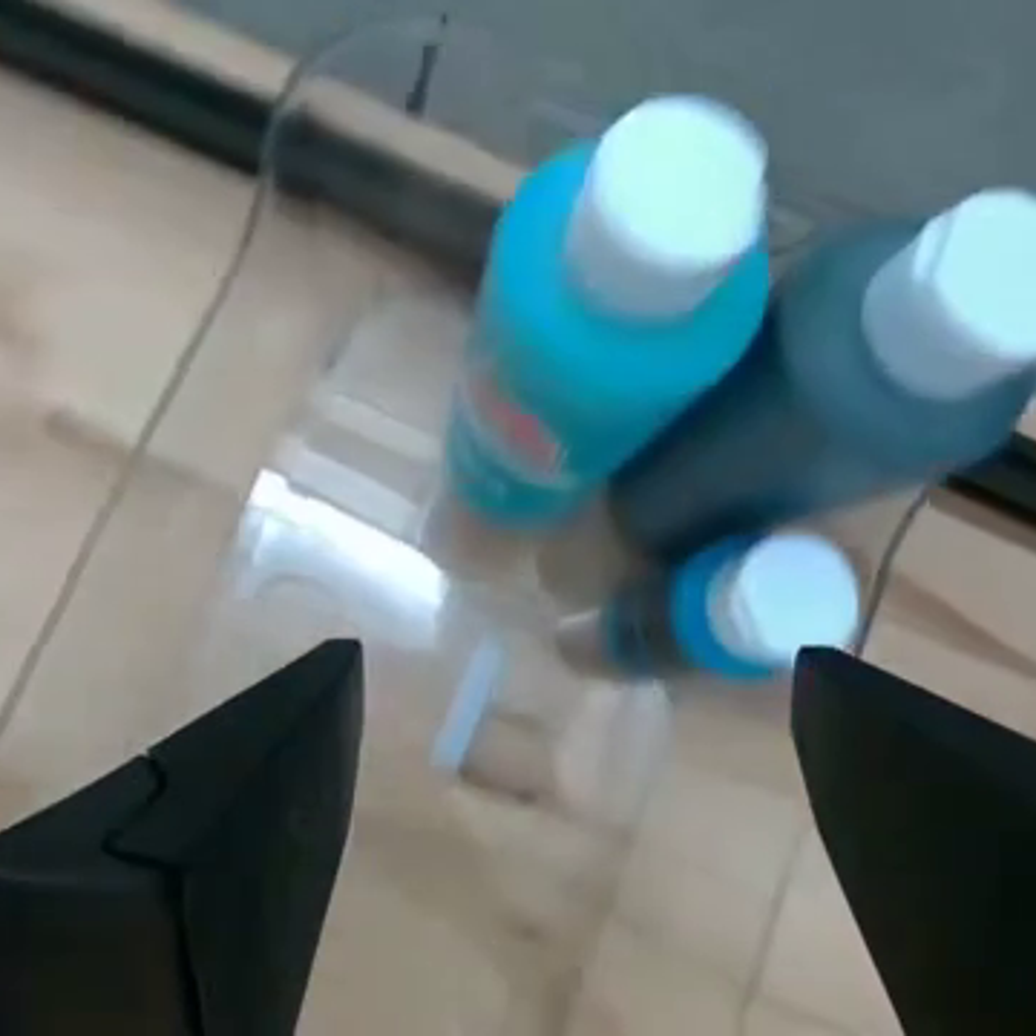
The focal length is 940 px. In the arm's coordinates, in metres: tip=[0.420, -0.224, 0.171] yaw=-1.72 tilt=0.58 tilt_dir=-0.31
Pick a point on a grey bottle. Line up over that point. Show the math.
Grey bottle: pixel (902, 375)
Where the gripper would land: (467, 705)
Error right in the image ≈ 0.063 m
Error up in the image ≈ 0.053 m
Image right, in the arm's axes = (cos(yaw), sin(yaw)) = (cos(-1.72), sin(-1.72)) = (-0.149, -0.989)
Image up, in the arm's axes = (-sin(yaw), cos(yaw)) = (0.989, -0.149)
Move = error right · image right + error up · image up = 0.063 · (-0.149, -0.989) + 0.053 · (0.989, -0.149) = (0.043, -0.070) m
Goal = tip + move = (0.420, -0.224) + (0.043, -0.070) = (0.463, -0.294) m
Distance to move = √(0.043² + (-0.070)²) = 0.082 m
Lined up to begin with (within 0.02 m)? 0.082 ≥ 0.02, so no
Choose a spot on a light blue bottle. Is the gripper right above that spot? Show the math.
Light blue bottle: pixel (585, 329)
Where the gripper would land: (467, 705)
Error right in the image ≈ 0.009 m
Error up in the image ≈ 0.060 m
Image right, in the arm's axes = (cos(yaw), sin(yaw)) = (cos(-1.72), sin(-1.72)) = (-0.149, -0.989)
Image up, in the arm's axes = (-sin(yaw), cos(yaw)) = (0.989, -0.149)
Move = error right · image right + error up · image up = 0.009 · (-0.149, -0.989) + 0.060 · (0.989, -0.149) = (0.058, -0.018) m
Goal = tip + move = (0.420, -0.224) + (0.058, -0.018) = (0.478, -0.242) m
Distance to move = √(0.058² + (-0.018)²) = 0.061 m
Lined up (within 0.02 m)? 0.061 ≥ 0.02, so no
